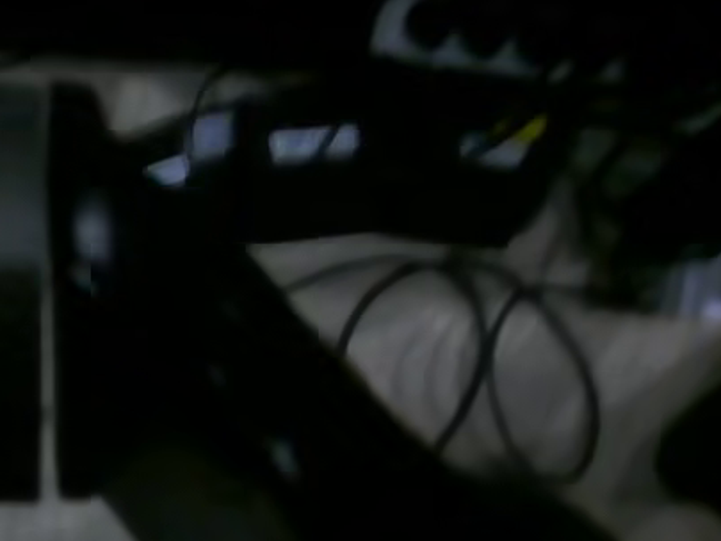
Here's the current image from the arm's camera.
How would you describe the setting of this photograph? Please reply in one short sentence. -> It is a dimly lit, cluttered area with a pale, greyish surface.
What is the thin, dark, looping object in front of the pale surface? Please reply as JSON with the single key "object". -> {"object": "cable"}
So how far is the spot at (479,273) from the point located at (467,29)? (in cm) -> roughly 27.0 cm
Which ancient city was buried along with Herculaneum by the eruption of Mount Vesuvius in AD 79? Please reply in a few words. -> The city of Pompeii
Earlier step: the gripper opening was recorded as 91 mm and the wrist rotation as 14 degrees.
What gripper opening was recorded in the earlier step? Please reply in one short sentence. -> The recorded gripper opening was 91 mm.
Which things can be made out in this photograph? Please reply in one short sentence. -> Looped dark cables, several dark shapes with pale patches, and a small yellow item are visible against a pale surface.
